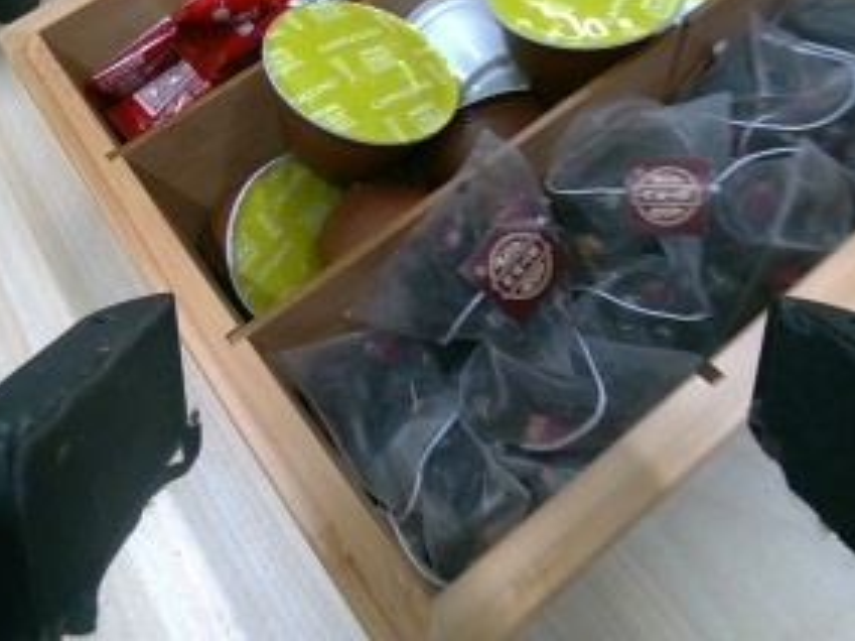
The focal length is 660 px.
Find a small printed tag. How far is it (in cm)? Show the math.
Position in the image: (666, 179)
Opposite edges: (626, 196), (708, 196)
Size in pixels = 708 - 626 = 82 px
Real size ≈ 1.9 cm
Depth = focal length · real size / size in pixels = 660 · 1.9 / 82 = 15.3 cm
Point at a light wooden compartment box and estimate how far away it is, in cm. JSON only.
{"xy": [515, 582], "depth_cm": 11.4}
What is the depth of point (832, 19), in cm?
18.4
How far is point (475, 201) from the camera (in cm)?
15.1
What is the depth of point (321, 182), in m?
0.198
